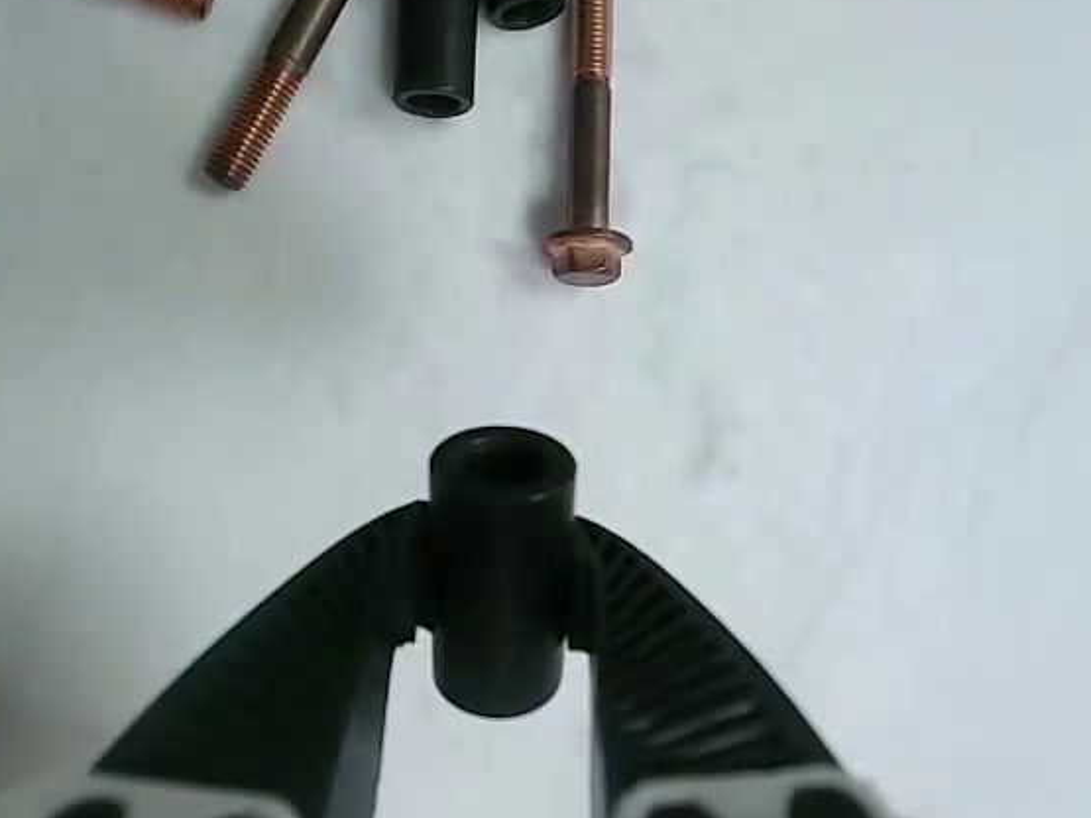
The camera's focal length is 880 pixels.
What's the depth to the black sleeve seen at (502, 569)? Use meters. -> 0.120
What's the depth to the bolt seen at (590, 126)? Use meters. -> 0.204
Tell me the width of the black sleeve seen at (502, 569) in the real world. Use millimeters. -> 21
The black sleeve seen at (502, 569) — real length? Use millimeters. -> 43
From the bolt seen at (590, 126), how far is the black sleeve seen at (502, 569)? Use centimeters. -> 12.3
